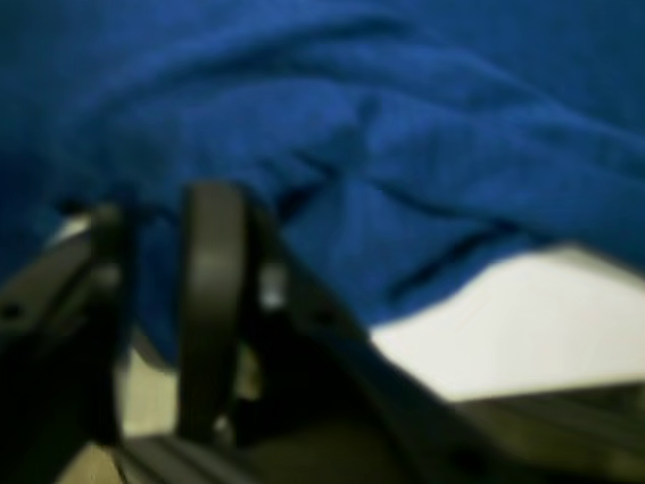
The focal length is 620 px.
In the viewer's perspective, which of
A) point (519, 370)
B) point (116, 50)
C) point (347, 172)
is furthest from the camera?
point (519, 370)

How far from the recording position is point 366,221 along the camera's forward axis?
22.4cm

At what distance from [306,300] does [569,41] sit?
247 mm

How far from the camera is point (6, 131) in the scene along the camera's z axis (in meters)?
0.14

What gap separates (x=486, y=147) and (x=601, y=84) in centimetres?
9.9

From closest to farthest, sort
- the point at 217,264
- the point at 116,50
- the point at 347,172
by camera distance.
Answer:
1. the point at 217,264
2. the point at 116,50
3. the point at 347,172

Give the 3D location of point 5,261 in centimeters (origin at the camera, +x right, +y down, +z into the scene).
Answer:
(-8.1, 0.5, 14.5)

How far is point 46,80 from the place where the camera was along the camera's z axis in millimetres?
148

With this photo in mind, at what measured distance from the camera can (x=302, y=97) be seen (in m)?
0.20

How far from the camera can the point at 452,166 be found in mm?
240

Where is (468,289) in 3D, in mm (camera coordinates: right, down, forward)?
(55, 19, 267)

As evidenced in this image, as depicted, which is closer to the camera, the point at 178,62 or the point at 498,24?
the point at 178,62

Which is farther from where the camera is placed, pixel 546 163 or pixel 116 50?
pixel 546 163

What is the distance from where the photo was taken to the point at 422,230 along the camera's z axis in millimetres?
242

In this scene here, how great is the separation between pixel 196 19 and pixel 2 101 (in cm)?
6.1

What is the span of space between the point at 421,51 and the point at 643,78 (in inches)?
6.14

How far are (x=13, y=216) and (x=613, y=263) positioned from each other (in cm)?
28.4

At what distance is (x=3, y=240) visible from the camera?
0.14 metres

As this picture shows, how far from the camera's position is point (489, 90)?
250 mm

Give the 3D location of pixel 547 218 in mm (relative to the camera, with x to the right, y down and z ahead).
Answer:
(88, -10, 279)

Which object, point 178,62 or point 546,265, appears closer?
point 178,62

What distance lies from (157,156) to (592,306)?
0.23 m

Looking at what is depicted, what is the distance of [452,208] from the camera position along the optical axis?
0.811ft
